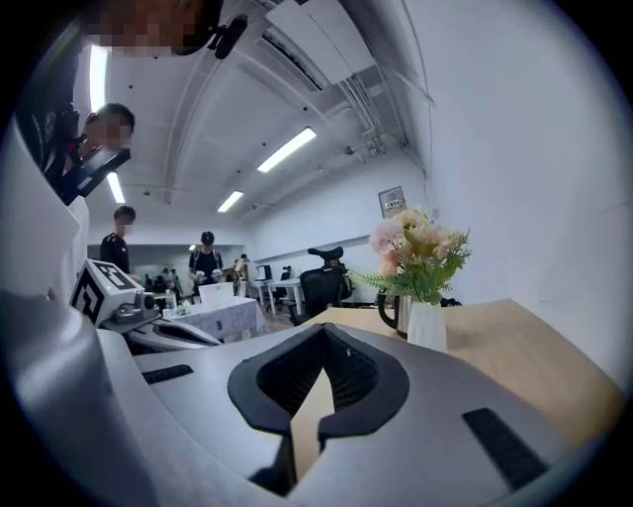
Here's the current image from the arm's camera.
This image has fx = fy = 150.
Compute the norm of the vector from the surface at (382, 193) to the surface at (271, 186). 109.7 inches
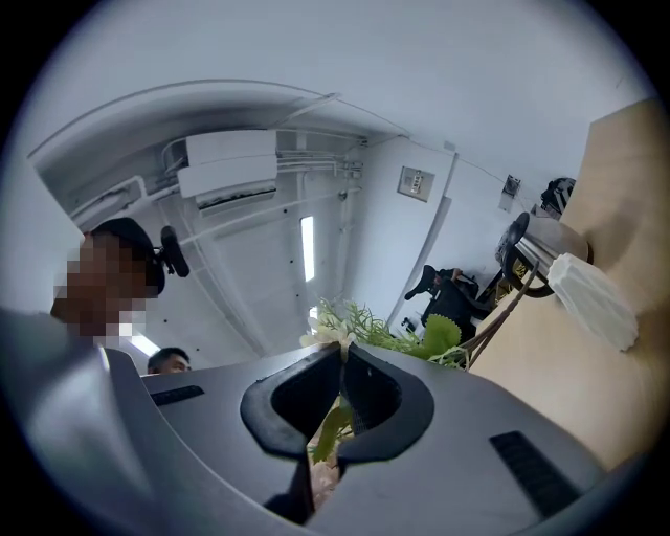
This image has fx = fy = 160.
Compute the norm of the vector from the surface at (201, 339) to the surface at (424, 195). 179.3 inches
